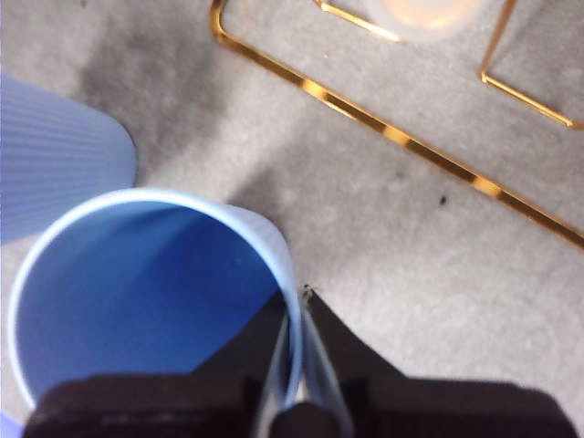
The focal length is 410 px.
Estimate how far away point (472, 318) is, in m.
0.20
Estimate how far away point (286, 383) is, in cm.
11.2
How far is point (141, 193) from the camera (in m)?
0.11
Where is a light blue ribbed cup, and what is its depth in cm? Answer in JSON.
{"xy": [147, 277], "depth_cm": 17.4}
